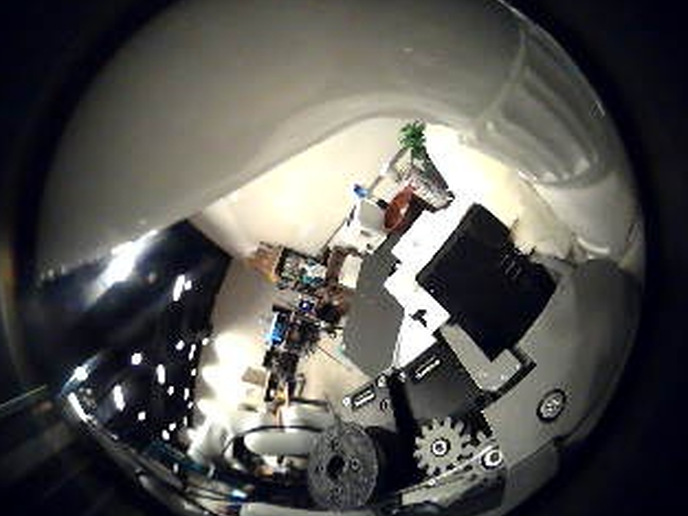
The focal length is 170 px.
Work out which of the surface at (273, 218) and the surface at (317, 389) is closer to the camera.
(A) the surface at (317, 389)
(B) the surface at (273, 218)
B
For my depth test, please say which of the surface at (313, 236) and the surface at (198, 288) is the farther object.
(A) the surface at (198, 288)
(B) the surface at (313, 236)
A
distance camera the surface at (269, 317)
(A) 32.7 feet
(B) 63.4 feet
(C) 16.8 feet
(D) 123.1 feet
C
